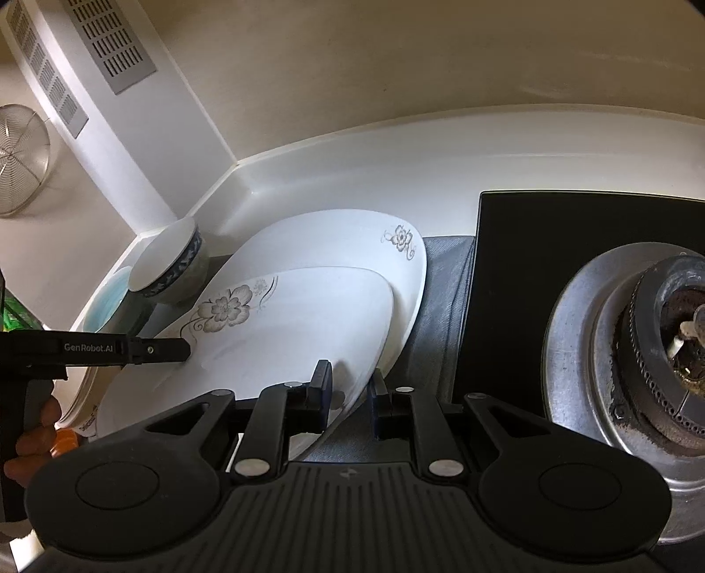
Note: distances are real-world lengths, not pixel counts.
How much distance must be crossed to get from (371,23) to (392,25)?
0.022 m

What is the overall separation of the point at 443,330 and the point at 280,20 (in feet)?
1.195

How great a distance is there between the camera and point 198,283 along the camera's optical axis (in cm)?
35.0

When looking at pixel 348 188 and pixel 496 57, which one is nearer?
pixel 496 57

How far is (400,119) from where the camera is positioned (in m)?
0.339

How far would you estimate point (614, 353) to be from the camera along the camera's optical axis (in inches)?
5.47

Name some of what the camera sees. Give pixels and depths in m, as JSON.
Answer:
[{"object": "hob", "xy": [529, 273], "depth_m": 0.207}]

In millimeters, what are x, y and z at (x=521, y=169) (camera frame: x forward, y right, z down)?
(287, 171, -126)

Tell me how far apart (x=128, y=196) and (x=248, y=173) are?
0.631 feet

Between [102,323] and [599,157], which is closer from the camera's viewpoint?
[599,157]

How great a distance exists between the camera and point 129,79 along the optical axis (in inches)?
11.22

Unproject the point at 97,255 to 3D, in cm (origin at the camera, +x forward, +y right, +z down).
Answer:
(40.3, -40.5, -5.9)

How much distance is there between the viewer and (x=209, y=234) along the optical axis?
0.434 metres

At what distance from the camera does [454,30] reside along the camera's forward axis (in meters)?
0.234

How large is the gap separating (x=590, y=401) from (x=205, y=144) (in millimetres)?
524

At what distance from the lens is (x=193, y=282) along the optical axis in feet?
1.118

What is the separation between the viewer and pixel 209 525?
1.50 inches

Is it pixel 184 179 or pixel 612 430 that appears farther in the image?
pixel 184 179
